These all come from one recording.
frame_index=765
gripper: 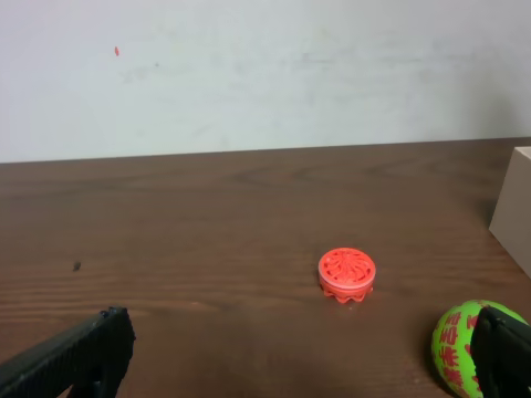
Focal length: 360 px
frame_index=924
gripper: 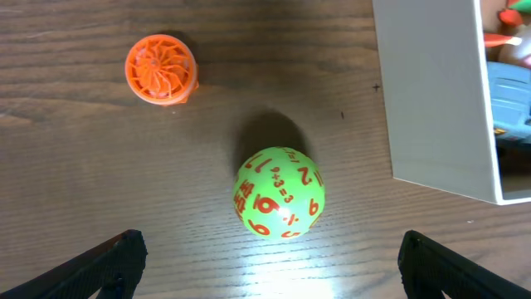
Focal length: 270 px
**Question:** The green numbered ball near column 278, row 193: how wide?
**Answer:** ~6.1 centimetres

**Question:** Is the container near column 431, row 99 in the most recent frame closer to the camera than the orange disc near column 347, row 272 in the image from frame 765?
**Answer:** yes

